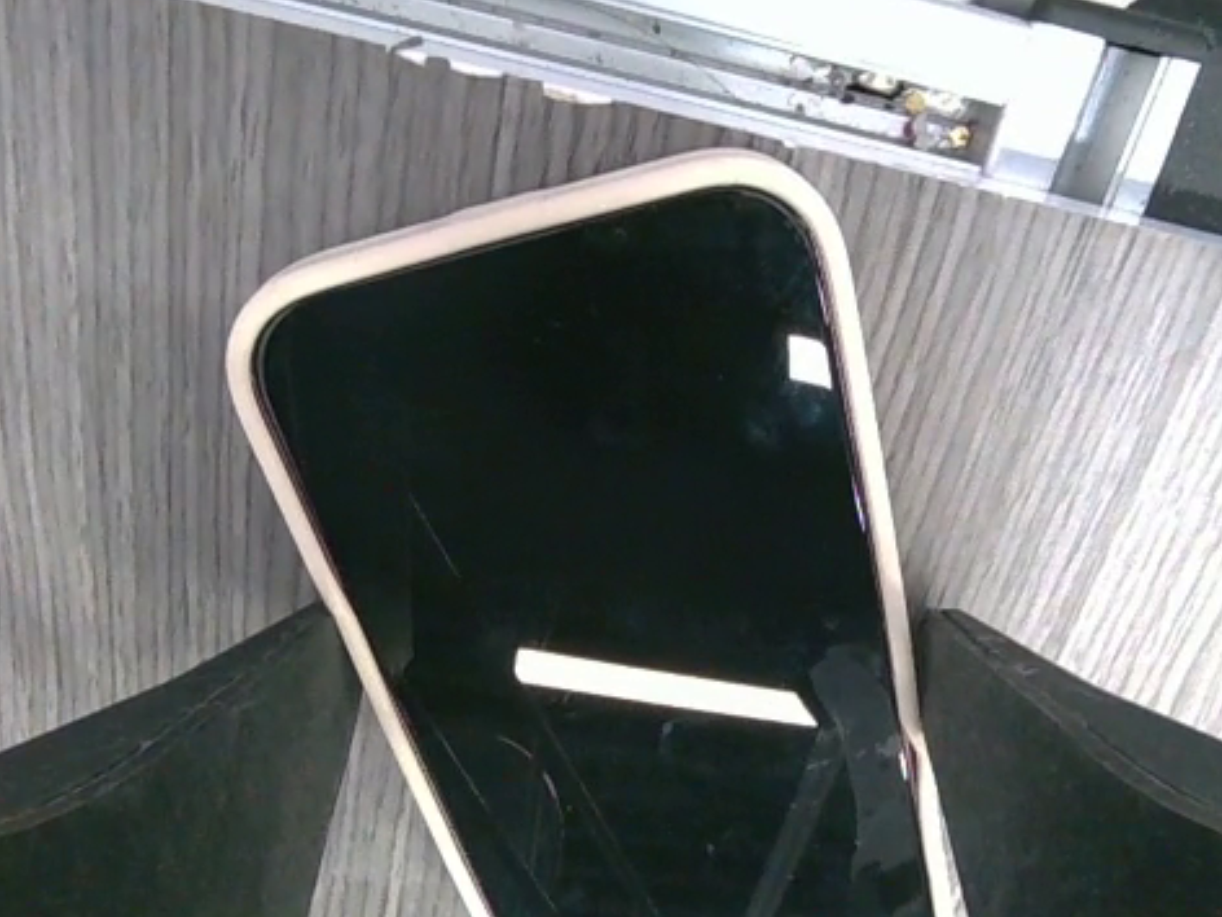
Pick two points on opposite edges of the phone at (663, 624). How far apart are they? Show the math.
Real size ≈ 7.6 cm
Edge pixels: (368, 697), (896, 567)
Apparent size = sqrt((896 - 368)^2 + (697 - 567)^2) = 544 px
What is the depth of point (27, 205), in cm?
12.4
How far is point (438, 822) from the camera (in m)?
0.15
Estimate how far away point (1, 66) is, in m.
0.12
